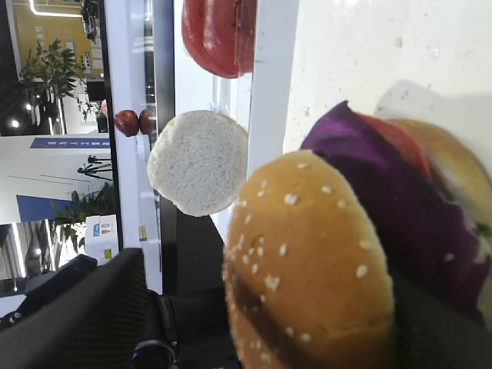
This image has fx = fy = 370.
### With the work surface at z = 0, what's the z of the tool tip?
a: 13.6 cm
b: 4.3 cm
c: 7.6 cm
c

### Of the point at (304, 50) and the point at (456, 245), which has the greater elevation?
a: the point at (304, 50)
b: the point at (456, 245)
b

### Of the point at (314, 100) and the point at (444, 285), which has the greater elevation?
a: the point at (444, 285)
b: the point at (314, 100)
a

